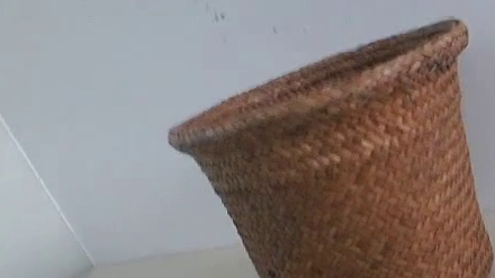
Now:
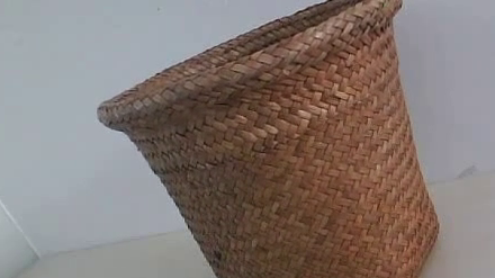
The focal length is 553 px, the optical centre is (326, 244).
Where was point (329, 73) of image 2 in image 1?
[393, 107]
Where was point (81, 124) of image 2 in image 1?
[143, 141]
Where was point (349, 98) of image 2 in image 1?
[411, 131]
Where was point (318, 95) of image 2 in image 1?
[382, 127]
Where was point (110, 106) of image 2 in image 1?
[182, 132]
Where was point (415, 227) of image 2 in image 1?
[471, 257]
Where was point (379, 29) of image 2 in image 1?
[445, 67]
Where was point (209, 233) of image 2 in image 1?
[265, 253]
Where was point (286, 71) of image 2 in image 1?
[353, 105]
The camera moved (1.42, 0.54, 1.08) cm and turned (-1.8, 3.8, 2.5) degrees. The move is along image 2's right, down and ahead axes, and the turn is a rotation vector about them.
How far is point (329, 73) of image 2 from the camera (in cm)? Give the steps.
In image 1: (393, 107)
Lens distortion: small
With the camera's turn undone = (393, 107) rotated by (1.8, -3.8, -2.5) degrees = (350, 87)
Disparity in x = 350 - 329 = 21 px
Pixels from centre = 350 - 326 = 24 px
Depth = (focal length * move right - pixels from centre * move ahead) / disparity = (553 * 1.42 - 24 * 1.08) / 21 = (785.26 - 25.92) / 21 = 759.34 / 21 = 36.2 cm
